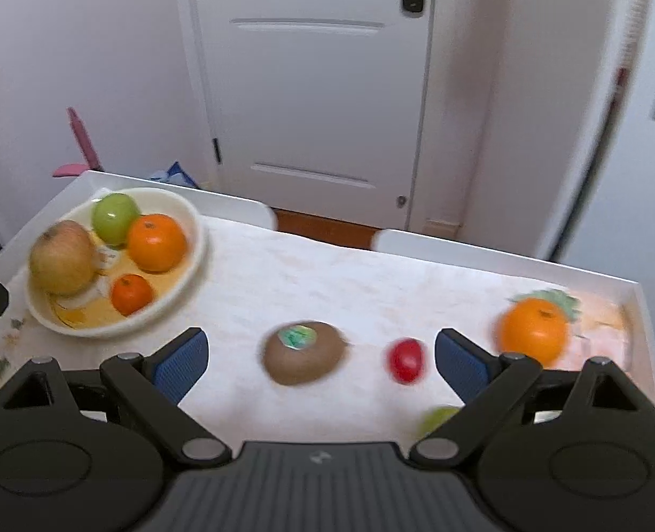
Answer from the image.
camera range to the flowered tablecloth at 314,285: 14.1 in
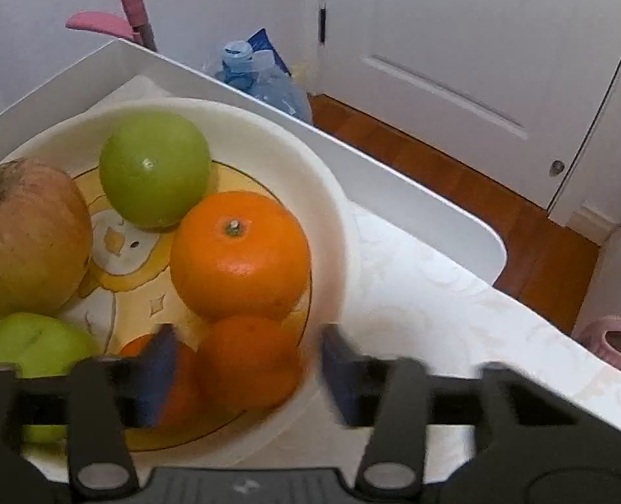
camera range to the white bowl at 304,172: 8.9 in
